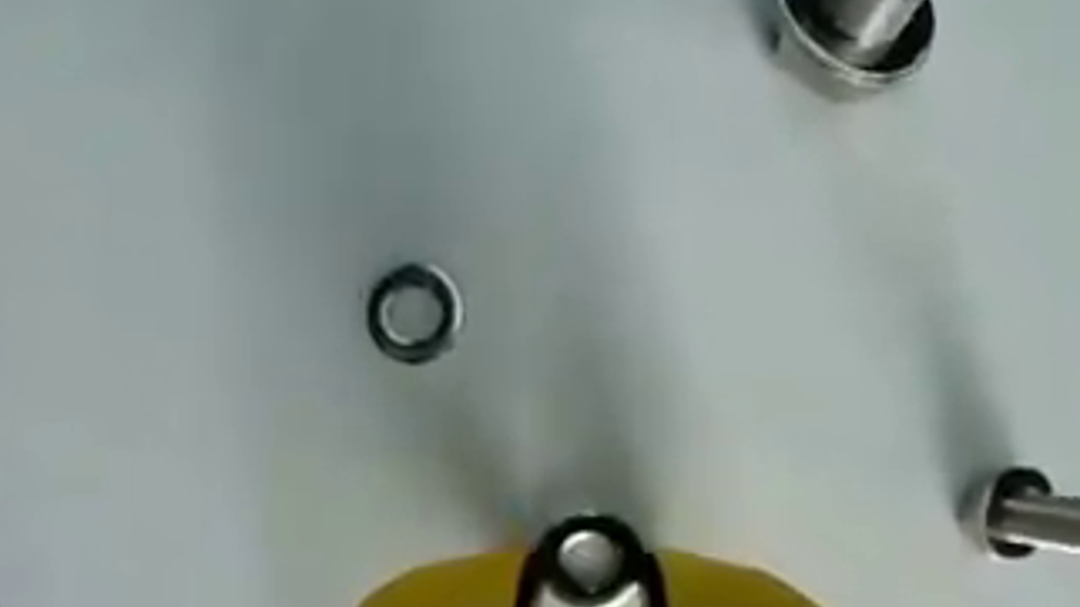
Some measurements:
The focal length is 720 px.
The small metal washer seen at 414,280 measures 1.8 centimetres across.
